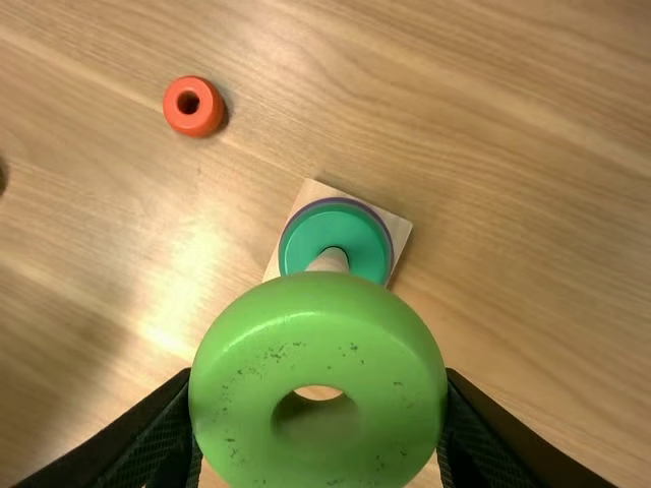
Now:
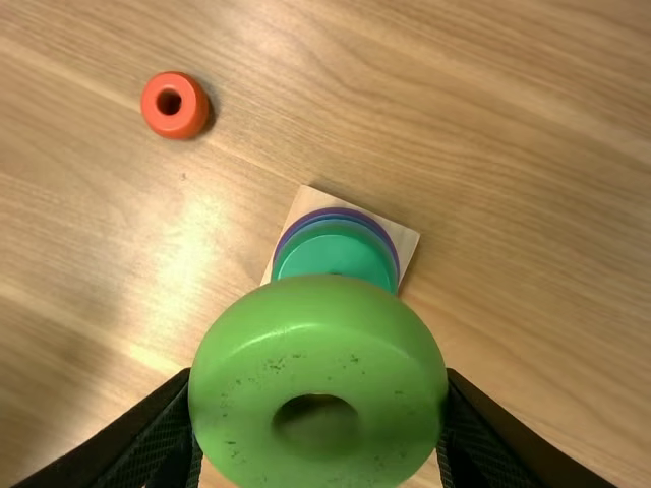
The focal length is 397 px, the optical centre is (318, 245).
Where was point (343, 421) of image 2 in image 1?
moved
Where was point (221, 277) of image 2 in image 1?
[230, 263]
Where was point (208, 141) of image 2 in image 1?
[221, 139]
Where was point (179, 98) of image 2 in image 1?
[198, 99]
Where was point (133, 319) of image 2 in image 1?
[148, 302]
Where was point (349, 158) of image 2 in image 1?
[349, 155]
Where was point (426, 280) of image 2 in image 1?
[418, 267]
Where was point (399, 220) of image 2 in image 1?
[394, 211]
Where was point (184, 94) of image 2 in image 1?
[202, 96]
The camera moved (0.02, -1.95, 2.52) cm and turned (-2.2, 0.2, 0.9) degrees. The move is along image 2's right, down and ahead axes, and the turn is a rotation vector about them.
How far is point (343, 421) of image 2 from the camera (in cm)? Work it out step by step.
Same point in image 1: it moved, so can't triangulate
Depth ≈ 8.8 cm
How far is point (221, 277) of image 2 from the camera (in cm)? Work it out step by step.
Same point in image 1: (230, 263)
Lens distortion: small
With the camera's turn undone = (230, 263) rotated by (2.2, -0.2, -0.9) degrees = (229, 249)
Parallax in y = 249 − 277 = -28 px
Pixels from centre = 249 − 245 = 4 px
Depth = (focal length × move down − pixels from centre × move ahead) ÷ parallax = (397 × (-1.95) − 4 × 2.52) ÷ (-28) = (-774.15 − 10.08) ÷ (-28) = -784.23 ÷ (-28) = 28.0 cm
